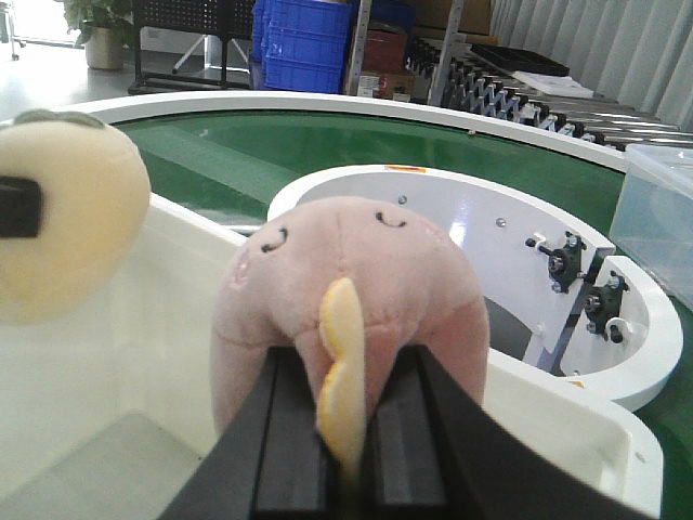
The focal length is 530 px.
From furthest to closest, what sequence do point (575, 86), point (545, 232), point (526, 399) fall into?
point (575, 86)
point (545, 232)
point (526, 399)

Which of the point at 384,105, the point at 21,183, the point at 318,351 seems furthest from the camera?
the point at 384,105

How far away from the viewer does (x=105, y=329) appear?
445 mm

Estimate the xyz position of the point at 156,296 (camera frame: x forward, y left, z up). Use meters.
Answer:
(0.423, 0.149, -0.042)

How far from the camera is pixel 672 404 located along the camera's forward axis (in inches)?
24.50

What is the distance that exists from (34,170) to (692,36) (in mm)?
2638

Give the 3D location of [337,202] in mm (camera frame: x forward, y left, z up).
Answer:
(122, 2, 9)

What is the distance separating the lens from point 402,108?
1.56 m

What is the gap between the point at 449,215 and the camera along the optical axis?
109.8 cm

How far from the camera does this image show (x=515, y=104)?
2.27 meters

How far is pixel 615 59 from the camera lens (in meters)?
2.60

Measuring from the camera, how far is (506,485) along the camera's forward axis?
7.1 cm

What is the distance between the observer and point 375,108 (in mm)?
1554

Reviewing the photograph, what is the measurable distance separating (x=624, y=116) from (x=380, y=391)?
2.44m

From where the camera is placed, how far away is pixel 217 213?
88.9cm

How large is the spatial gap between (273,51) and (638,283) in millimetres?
2590

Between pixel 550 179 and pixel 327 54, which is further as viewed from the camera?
pixel 327 54

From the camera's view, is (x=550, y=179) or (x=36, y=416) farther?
(x=550, y=179)

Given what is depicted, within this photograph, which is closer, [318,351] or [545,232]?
[318,351]

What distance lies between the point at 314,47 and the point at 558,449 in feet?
9.69

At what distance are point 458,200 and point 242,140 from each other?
507 mm

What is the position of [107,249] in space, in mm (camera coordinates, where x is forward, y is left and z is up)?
(243, 107, -3)

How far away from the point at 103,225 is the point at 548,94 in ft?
7.96
